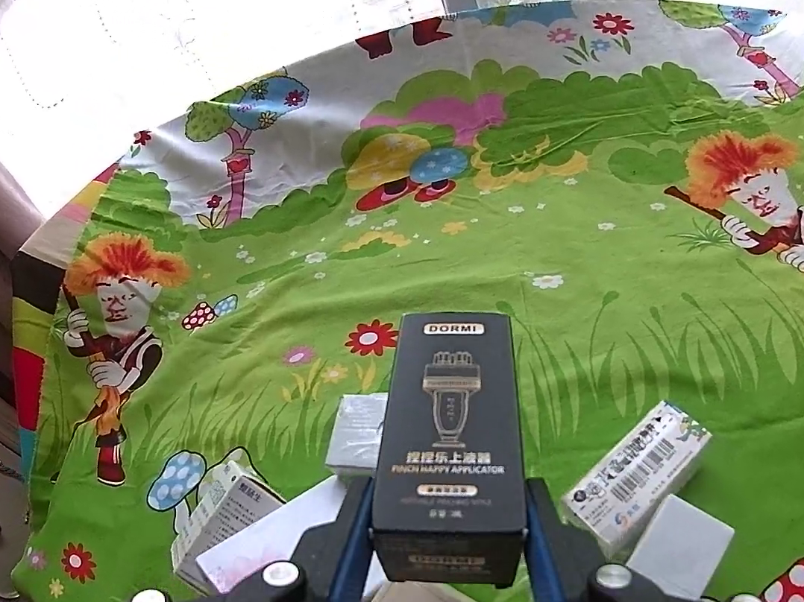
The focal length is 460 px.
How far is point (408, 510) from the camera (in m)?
0.105
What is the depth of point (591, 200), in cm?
34.6
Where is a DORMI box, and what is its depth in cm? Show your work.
Position in the image: (451, 442)
Endpoints: (378, 447), (522, 450)
Apparent span = √((522 - 378)² + (450 - 447)²) = 144 px
Real span ≈ 3.7 cm
Distance from the camera = focal length · real span / apparent span = 460 · 3.7 / 144 = 11.8 cm
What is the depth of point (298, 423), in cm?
28.6
